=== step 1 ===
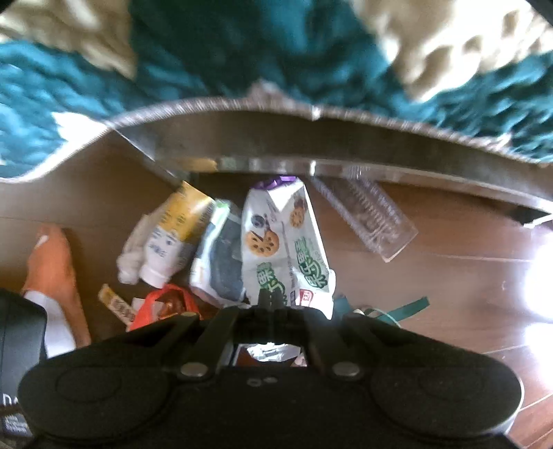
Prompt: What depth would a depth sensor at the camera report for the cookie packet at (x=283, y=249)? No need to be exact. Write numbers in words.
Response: Twenty-seven centimetres

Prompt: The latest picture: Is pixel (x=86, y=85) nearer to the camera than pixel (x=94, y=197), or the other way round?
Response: Pixel (x=86, y=85)

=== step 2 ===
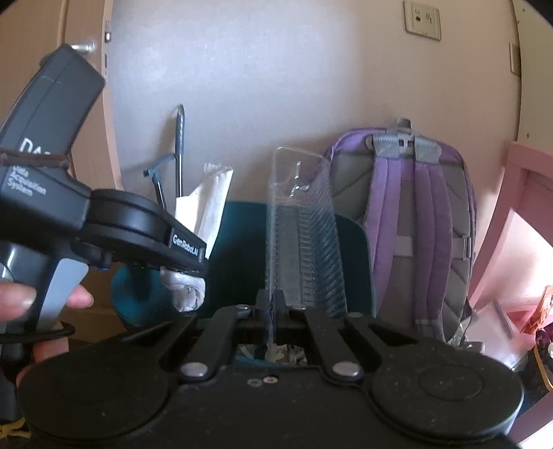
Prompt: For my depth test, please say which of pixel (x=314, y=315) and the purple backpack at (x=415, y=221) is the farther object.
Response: The purple backpack at (x=415, y=221)

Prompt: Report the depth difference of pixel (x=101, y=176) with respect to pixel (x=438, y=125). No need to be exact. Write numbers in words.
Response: Eight centimetres

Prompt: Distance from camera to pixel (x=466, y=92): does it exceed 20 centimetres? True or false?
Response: True

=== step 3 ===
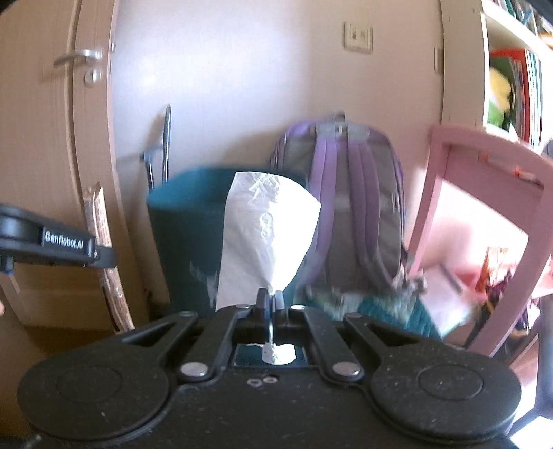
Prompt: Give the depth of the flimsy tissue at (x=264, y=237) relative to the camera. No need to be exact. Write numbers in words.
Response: Fourteen centimetres

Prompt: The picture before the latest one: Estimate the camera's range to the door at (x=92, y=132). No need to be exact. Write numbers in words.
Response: Forty-five centimetres

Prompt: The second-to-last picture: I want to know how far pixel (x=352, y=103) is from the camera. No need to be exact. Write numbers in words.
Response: Forty-five centimetres

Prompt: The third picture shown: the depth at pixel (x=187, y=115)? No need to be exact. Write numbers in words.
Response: Sixty-six centimetres

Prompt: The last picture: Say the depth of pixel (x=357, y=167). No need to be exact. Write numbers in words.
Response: Fifty-eight centimetres

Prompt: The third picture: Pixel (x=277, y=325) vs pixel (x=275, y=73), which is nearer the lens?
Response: Pixel (x=277, y=325)

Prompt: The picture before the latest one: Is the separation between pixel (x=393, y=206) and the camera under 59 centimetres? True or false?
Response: True

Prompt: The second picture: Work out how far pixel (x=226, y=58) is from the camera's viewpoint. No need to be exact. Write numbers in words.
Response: Forty-five centimetres

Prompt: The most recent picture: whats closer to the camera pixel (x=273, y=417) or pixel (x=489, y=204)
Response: Pixel (x=273, y=417)

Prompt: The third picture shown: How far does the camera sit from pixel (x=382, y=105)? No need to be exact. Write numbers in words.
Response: Sixty-two centimetres

